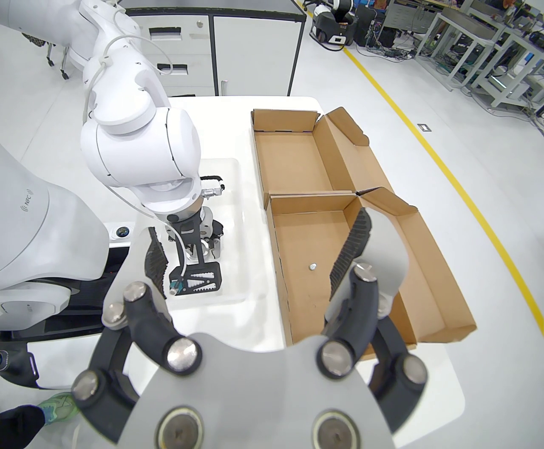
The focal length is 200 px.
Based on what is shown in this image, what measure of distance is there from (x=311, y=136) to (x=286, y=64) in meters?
0.50

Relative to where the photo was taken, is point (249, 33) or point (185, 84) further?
point (185, 84)

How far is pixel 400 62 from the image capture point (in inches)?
114.58

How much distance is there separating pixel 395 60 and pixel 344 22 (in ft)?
3.12

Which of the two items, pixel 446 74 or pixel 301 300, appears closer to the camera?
pixel 301 300

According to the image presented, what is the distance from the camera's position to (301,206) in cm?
49.2

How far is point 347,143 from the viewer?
0.69m

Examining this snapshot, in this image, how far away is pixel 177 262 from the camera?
422mm

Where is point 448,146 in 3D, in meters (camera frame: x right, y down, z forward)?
(1.869, -0.709, 1.928)

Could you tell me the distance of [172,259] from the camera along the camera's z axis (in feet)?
1.40

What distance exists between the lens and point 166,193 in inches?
10.12

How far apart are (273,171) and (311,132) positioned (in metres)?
0.23

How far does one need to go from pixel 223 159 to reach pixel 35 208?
0.40 metres

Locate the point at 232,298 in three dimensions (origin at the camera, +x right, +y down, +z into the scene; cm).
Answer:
(-6.1, 16.1, 40.2)

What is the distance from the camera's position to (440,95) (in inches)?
97.51

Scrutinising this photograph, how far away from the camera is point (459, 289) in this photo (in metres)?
0.46

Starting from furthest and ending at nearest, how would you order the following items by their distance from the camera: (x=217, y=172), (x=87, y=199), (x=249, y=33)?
(x=87, y=199) > (x=249, y=33) > (x=217, y=172)

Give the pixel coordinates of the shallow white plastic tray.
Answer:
(237, 212)
